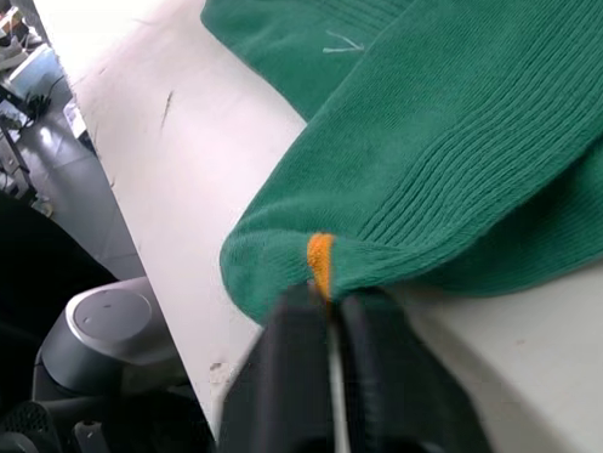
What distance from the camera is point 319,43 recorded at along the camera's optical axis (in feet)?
0.536

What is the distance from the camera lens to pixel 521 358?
93 mm

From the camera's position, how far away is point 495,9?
0.402 feet

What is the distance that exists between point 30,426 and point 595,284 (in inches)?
10.75

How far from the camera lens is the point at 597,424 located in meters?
0.084

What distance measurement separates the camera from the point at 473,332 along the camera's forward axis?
9.8 cm

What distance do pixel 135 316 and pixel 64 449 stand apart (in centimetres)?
11.8

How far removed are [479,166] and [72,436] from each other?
244 mm

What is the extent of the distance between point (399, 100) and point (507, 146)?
37 millimetres

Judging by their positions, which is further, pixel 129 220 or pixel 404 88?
pixel 129 220

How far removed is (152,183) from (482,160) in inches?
5.21

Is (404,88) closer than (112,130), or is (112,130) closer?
(404,88)

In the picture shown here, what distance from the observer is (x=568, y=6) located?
0.110 metres

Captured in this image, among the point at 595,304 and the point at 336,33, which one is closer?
the point at 595,304

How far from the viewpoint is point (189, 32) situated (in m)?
0.227

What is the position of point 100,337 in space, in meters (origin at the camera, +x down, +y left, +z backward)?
(0.077, 0.140, -0.320)

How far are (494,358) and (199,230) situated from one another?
0.338ft

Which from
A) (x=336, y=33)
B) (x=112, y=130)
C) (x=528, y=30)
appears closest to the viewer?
(x=528, y=30)

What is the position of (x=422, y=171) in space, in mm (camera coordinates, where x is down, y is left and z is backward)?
(-12, -27, -107)

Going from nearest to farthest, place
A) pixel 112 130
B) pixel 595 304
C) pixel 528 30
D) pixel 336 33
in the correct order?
1. pixel 595 304
2. pixel 528 30
3. pixel 336 33
4. pixel 112 130

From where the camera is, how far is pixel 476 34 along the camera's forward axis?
12.3cm

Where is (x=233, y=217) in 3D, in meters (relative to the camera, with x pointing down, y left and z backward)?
(-0.002, 0.023, -0.156)

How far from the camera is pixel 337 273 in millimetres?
90
